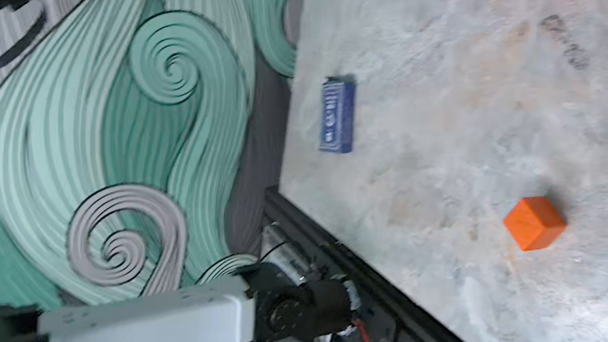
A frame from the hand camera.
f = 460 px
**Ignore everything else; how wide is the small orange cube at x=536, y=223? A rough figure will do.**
about 4 centimetres

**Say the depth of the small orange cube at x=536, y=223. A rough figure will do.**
about 35 centimetres

